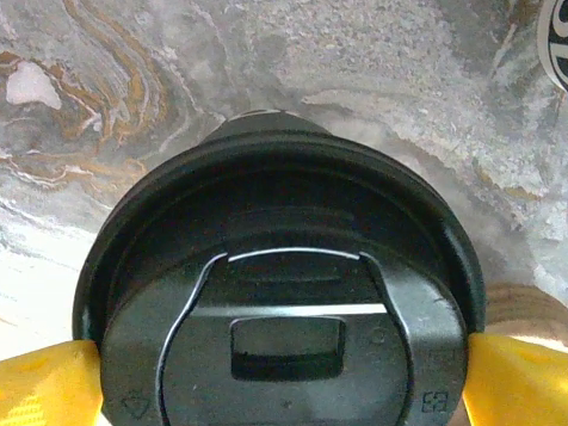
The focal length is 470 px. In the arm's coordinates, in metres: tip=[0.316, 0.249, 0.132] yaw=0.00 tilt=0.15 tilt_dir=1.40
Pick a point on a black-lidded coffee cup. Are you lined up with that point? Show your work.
Black-lidded coffee cup: at (281, 255)
Spot straight below the gripper: (282, 360)
Error right in the picture ≈ 0.000 m
Error up in the picture ≈ 0.026 m
Picture right, in the arm's axes = (cos(yaw), sin(yaw)) = (cos(0.00), sin(0.00)) = (1.000, 0.000)
Picture up, in the arm's axes = (-sin(yaw), cos(yaw)) = (0.000, 1.000)
Move = error right × picture right + error up × picture up = 0.000 × (1.000, 0.000) + 0.026 × (0.000, 1.000) = (0.000, 0.026) m
Goal = tip + move = (0.316, 0.249) + (0.000, 0.026) = (0.316, 0.275) m
Distance to move = √(0.000² + 0.026²) = 0.026 m
Lined up (within 0.02 m)? 0.026 ≥ 0.02, so no
